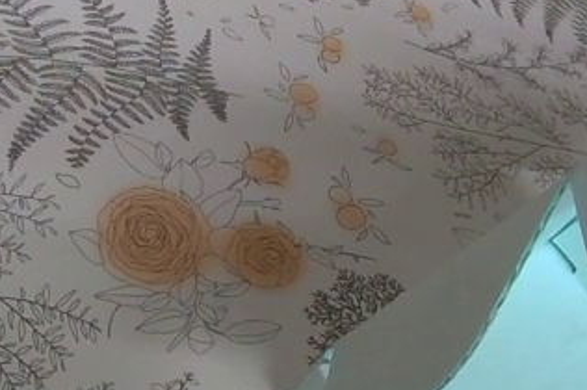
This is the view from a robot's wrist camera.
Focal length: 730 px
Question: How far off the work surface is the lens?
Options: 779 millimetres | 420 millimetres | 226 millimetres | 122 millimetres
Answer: 226 millimetres

